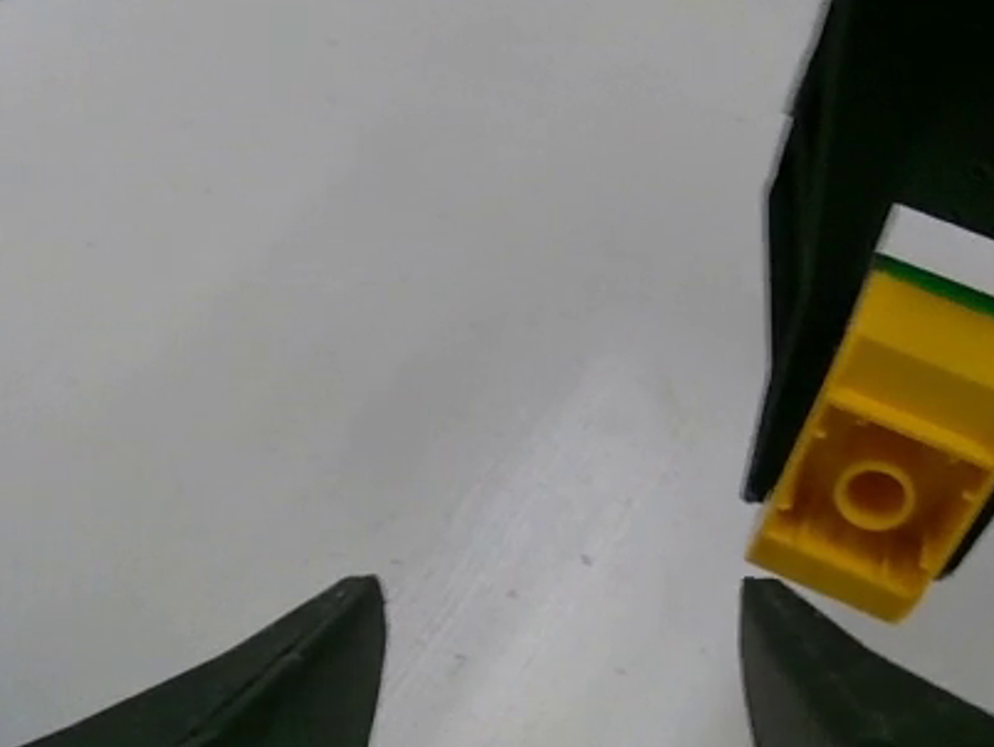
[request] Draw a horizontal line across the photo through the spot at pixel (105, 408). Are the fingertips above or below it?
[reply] Below
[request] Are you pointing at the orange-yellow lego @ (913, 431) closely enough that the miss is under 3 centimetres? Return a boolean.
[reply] False
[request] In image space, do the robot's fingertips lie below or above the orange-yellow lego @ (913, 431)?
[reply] Below
